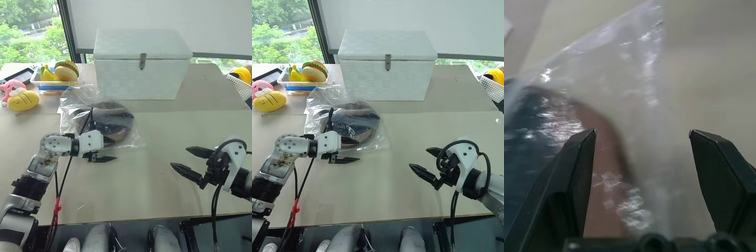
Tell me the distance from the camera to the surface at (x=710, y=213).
80 millimetres

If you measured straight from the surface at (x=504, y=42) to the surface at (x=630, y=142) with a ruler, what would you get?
295 millimetres

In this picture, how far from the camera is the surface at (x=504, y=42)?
306 millimetres

